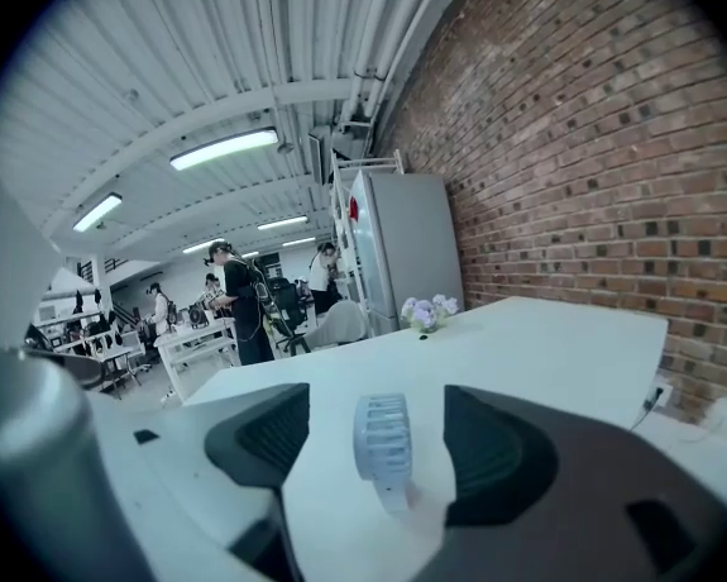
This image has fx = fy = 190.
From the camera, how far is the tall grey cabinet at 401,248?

1.062 meters or so.

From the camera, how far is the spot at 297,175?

3.125 meters or so.

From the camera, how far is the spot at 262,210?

3.967 meters or so.

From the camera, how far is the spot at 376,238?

1.029 meters or so.

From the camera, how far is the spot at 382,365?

0.472 meters or so.

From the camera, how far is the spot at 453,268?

1.147 meters or so.

